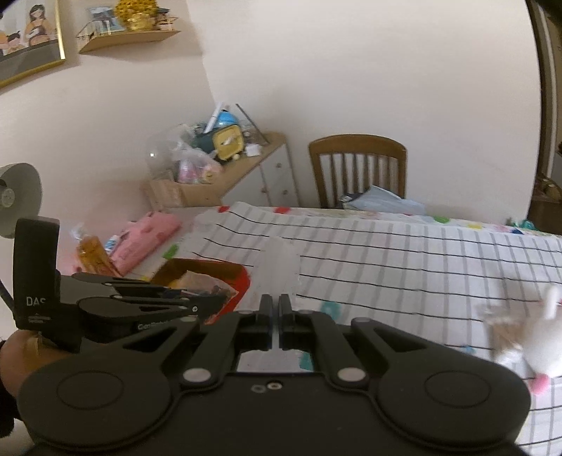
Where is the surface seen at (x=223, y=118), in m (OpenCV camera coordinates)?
(-0.251, -0.587, 1.151)

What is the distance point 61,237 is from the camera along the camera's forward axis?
24.58 inches

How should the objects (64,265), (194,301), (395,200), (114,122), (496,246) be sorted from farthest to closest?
(395,200) → (114,122) → (64,265) → (496,246) → (194,301)

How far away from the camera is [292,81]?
1.043 m

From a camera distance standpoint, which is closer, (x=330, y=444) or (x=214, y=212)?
(x=330, y=444)

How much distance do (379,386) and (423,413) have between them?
0.044 ft

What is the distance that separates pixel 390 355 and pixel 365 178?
1159 millimetres

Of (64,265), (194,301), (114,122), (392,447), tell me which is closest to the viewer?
(392,447)

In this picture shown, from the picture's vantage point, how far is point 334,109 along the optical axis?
105.7 cm

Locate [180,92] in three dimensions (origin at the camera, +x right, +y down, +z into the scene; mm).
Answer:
(-442, -681, 1017)

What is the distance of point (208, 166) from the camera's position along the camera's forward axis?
2.988 ft

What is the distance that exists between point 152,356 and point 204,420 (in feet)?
0.090

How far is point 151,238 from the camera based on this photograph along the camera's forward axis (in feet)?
2.192

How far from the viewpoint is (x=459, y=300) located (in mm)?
325

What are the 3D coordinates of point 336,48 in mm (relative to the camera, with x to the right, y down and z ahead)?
(257, -813, 875)

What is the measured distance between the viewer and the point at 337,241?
518mm

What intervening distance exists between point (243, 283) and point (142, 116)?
87.0cm

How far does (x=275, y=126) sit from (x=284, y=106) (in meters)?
0.121

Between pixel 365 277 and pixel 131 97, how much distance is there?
3.328 ft

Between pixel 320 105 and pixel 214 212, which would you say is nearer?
pixel 214 212

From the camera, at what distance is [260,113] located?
1201mm

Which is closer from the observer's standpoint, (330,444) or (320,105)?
(330,444)

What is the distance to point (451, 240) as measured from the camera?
43.2 centimetres
